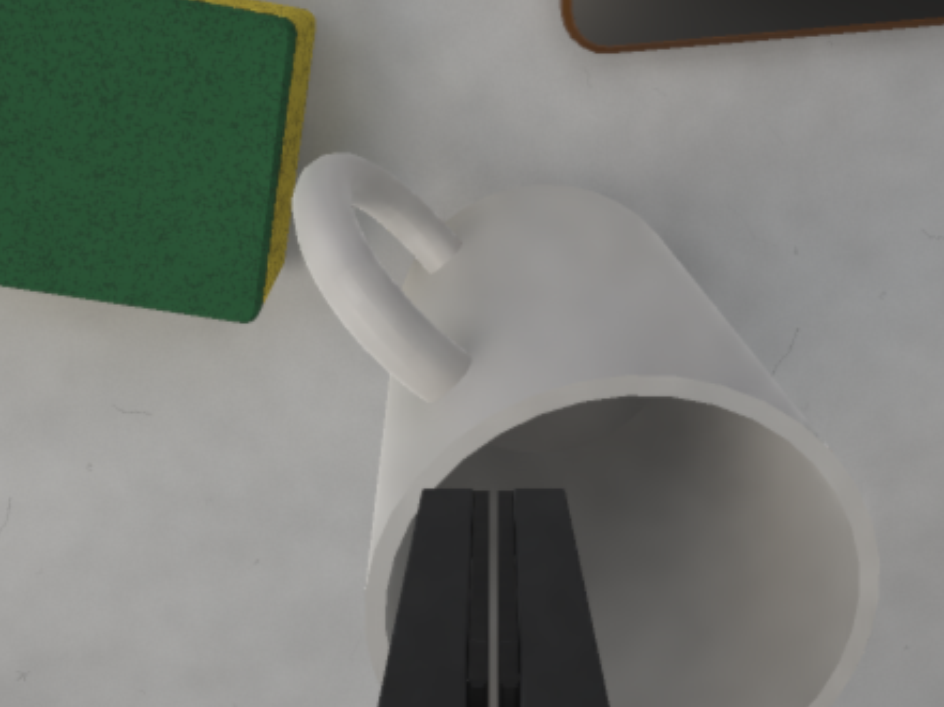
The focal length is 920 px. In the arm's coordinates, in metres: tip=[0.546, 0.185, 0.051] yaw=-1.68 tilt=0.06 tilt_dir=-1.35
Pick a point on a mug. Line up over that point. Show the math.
Mug: at (651, 485)
Where the gripper would land: (463, 237)
Offset right in the picture ≈ 0.043 m
Offset up in the picture ≈ -0.053 m
Picture right, in the arm's axes = (cos(yaw), sin(yaw)) = (cos(-1.68), sin(-1.68)) = (-0.109, -0.994)
Picture up, in the arm's axes = (-sin(yaw), cos(yaw)) = (0.994, -0.109)
Move = offset right × picture right + offset up × picture up = 0.043 × (-0.109, -0.994) + (-0.053) × (0.994, -0.109) = (-0.057, -0.037) m
Target = tip + move = (0.546, 0.185) + (-0.057, -0.037) = (0.489, 0.148) m
Distance to move = √((-0.057)² + (-0.037)²) = 0.068 m
Lined up to begin with (within 0.02 m)? 0.068 ≥ 0.02, so no
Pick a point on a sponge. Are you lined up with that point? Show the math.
Sponge: at (48, 123)
Where the gripper would land: (463, 237)
Offset right in the picture ≈ -0.081 m
Offset up in the picture ≈ 0.035 m
Picture right, in the arm's axes = (cos(yaw), sin(yaw)) = (cos(-1.68), sin(-1.68)) = (-0.109, -0.994)
Picture up, in the arm's axes = (-sin(yaw), cos(yaw)) = (0.994, -0.109)
Move = offset right × picture right + offset up × picture up = -0.081 × (-0.109, -0.994) + 0.035 × (0.994, -0.109) = (0.044, 0.077) m
Target = tip + move = (0.546, 0.185) + (0.044, 0.077) = (0.590, 0.262) m
Distance to move = √(0.044² + 0.077²) = 0.089 m
Lined up (within 0.02 m)? 0.089 ≥ 0.02, so no
